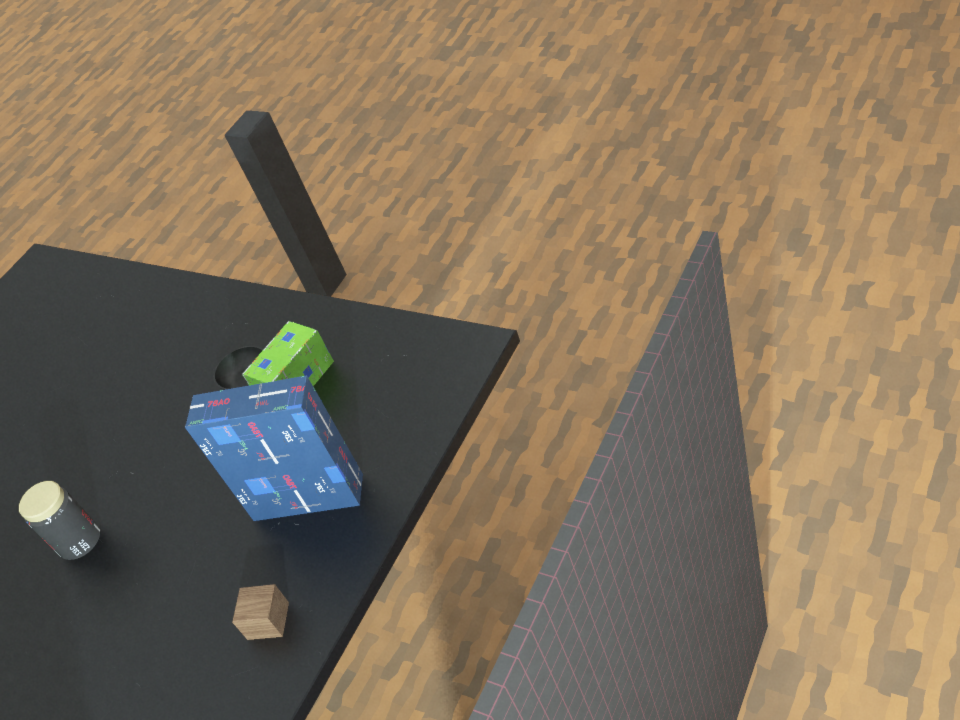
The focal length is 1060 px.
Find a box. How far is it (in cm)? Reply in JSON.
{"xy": [291, 357], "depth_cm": 167.4}
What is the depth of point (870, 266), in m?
2.657
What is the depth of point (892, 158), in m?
2.897
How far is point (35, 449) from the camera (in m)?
1.801
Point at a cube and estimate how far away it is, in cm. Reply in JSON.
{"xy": [260, 612], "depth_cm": 139.7}
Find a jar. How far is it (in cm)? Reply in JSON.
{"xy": [59, 520], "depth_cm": 154.7}
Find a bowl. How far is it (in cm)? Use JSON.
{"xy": [235, 367], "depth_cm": 179.8}
